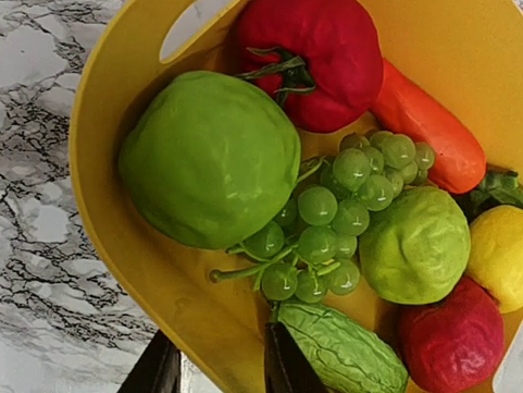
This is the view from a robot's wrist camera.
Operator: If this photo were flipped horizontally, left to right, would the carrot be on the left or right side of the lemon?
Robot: Right.
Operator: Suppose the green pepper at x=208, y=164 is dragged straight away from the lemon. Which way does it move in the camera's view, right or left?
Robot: Left.
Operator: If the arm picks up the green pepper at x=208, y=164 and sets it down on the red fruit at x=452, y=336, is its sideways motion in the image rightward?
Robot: Yes.
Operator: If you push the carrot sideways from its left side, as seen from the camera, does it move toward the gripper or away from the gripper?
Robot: Away from the gripper.
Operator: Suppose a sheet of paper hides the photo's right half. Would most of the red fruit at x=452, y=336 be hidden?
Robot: Yes.
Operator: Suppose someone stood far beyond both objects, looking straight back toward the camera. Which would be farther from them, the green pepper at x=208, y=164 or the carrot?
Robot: The green pepper.
